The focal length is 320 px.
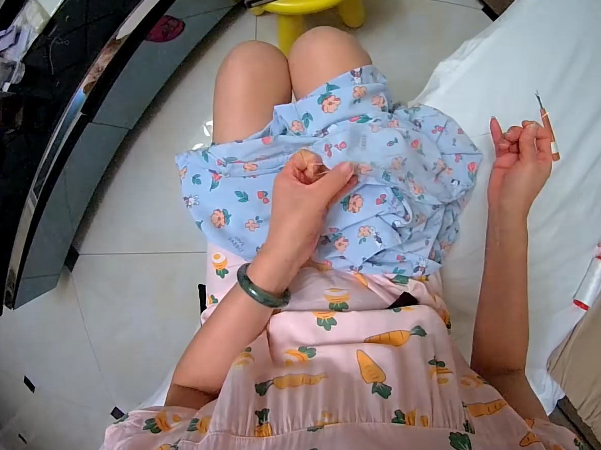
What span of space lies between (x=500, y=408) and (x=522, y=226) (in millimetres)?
208

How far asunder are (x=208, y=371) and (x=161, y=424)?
0.097 meters

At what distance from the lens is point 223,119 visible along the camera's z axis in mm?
382

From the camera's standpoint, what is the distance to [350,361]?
320mm

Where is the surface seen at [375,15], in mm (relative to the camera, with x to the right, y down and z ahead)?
(203, -613, 746)

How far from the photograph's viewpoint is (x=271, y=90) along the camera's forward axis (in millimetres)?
362

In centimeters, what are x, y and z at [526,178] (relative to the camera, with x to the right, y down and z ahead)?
(25.4, -5.7, 28.7)

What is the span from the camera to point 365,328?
13.42 inches

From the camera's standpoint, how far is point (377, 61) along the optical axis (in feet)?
2.614

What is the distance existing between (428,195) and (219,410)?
340mm

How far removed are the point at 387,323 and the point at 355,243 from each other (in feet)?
0.342

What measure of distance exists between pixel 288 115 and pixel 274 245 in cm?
16.3

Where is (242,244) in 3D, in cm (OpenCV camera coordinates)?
(-7.2, 2.4, 38.7)

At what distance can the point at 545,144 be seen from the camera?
0.933 ft

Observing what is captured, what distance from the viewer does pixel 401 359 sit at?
0.298 m

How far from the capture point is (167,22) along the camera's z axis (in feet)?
2.628

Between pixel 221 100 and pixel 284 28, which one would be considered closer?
pixel 221 100

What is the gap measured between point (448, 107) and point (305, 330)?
15.30 inches

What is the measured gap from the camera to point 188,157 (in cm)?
37.9
